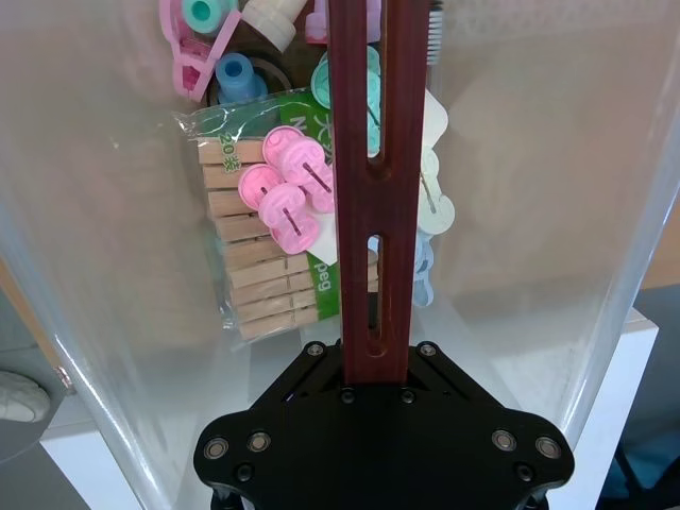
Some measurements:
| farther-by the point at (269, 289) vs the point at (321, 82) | 3.9 cm |
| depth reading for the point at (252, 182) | 22.0 cm |
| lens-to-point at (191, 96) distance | 21.2 cm |
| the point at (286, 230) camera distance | 22.0 cm |
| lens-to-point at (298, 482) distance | 10.0 cm |
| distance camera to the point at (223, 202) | 23.0 cm |
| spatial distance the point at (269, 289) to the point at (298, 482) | 16.3 cm |
